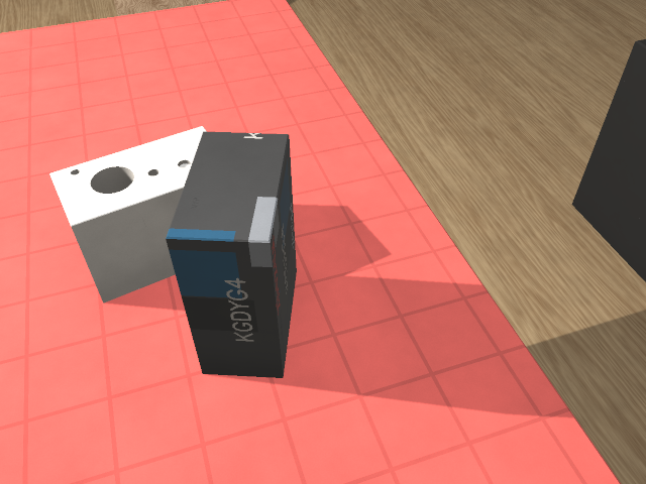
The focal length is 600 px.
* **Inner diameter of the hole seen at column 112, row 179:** 0.030 meters
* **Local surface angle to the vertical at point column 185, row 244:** 1°
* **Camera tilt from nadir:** 45°
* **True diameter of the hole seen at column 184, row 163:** 0.009 meters
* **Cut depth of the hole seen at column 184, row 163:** 0.003 meters
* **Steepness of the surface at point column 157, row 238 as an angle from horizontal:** 90°
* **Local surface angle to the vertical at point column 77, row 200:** 90°
